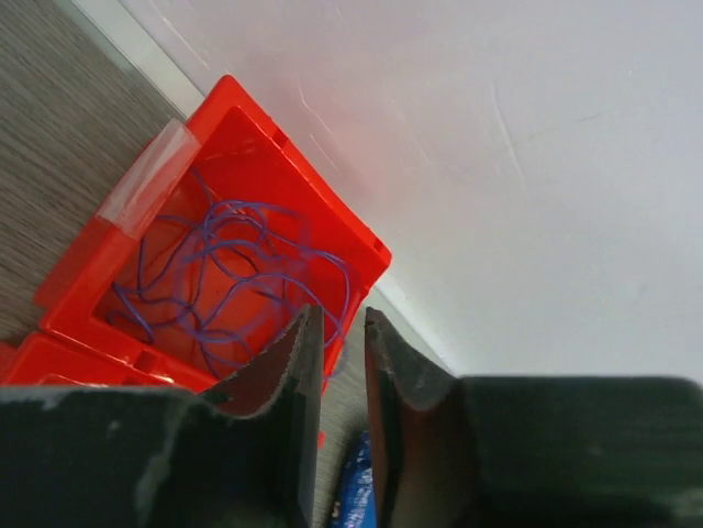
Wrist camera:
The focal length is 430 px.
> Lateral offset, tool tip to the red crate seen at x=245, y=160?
0.050 m to the left
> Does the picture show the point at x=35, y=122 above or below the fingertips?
above
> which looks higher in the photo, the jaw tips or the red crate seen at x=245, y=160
the red crate seen at x=245, y=160
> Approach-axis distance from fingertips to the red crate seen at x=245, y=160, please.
0.101 m
